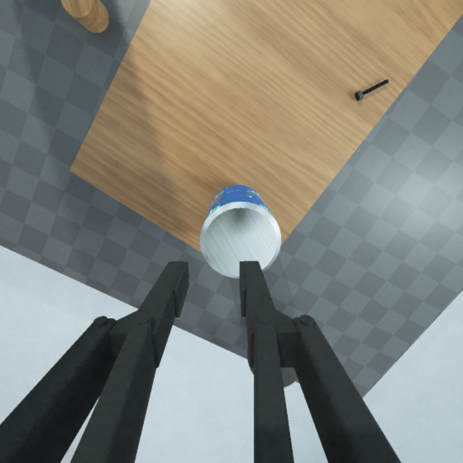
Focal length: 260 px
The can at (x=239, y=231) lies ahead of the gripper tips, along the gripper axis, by 2 in.
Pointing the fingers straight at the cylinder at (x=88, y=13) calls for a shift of 5 in to the left and 7 in up.
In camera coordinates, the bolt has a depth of 11 in.
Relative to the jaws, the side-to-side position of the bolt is 6 in to the right.
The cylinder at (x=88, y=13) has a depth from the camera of 9 in.
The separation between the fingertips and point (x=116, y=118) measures 9 in.
